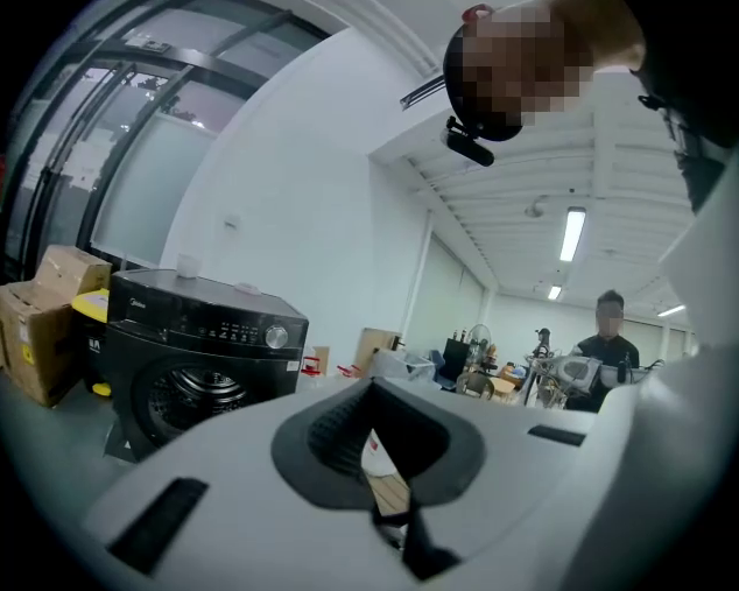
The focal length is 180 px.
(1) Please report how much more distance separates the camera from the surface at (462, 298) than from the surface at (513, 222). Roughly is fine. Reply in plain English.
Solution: Something like 1.6 m.
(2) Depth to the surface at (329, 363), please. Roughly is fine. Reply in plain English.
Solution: 1.5 m, roughly.
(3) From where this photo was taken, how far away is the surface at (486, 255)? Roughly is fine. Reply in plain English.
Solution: The camera is 3.2 m from the surface at (486, 255).
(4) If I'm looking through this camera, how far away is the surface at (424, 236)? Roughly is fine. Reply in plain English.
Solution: Somewhere near 2.1 m.
